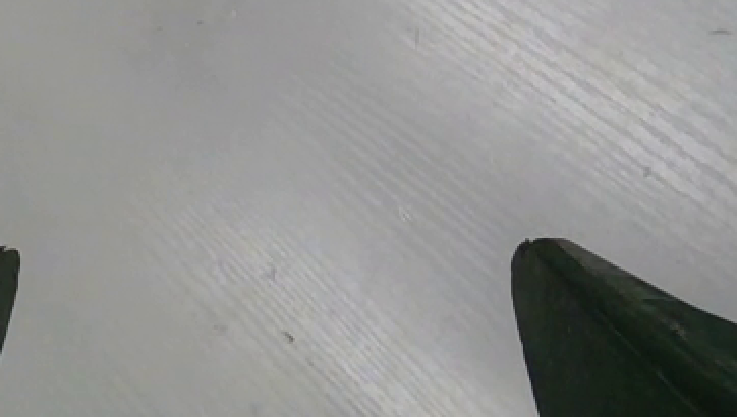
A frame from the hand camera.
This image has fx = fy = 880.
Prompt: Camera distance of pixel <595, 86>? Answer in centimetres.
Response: That's 27.6 centimetres.

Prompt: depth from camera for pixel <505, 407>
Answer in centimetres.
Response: It's 27.7 centimetres away.

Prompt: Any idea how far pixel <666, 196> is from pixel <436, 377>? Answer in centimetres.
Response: roughly 8.8 centimetres

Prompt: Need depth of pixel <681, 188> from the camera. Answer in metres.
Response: 0.266 metres, roughly.

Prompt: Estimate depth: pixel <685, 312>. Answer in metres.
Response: 0.109 metres, roughly.

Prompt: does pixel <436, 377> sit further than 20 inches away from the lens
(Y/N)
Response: N

